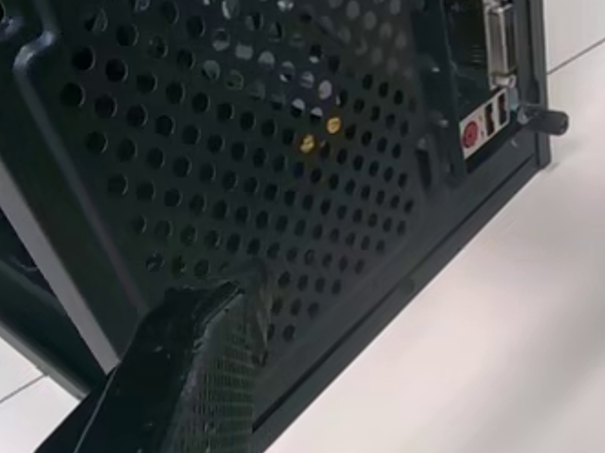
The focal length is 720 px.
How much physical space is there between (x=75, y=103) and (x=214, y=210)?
0.149 ft

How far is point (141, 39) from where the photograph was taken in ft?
0.50

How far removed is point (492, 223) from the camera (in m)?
0.27

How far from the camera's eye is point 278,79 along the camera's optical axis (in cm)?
18.2

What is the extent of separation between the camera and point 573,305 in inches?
8.92

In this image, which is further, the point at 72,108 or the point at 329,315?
the point at 329,315

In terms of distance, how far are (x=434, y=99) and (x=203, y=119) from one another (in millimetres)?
89

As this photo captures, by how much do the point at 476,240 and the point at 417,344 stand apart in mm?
53

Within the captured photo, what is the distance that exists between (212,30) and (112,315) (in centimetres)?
6.7

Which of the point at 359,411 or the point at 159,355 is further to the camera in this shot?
the point at 359,411

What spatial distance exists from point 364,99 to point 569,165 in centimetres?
12.0

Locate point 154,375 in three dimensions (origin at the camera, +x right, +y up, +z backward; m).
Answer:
(-0.014, -0.015, -0.075)

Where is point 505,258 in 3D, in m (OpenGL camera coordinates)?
(0.073, -0.012, -0.253)

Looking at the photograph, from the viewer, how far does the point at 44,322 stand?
10.49 inches

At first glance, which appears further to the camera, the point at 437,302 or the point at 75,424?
the point at 437,302

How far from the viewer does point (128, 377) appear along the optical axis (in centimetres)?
7.5

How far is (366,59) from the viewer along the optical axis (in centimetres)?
20.2

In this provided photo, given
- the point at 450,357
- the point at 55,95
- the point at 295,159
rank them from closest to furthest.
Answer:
the point at 55,95 < the point at 295,159 < the point at 450,357

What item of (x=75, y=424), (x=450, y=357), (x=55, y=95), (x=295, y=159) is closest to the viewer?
(x=75, y=424)

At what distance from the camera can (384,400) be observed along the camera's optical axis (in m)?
0.22

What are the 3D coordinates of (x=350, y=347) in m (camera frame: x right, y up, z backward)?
(0.015, -0.038, -0.227)

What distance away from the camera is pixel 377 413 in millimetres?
215

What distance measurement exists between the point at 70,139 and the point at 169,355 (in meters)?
0.08
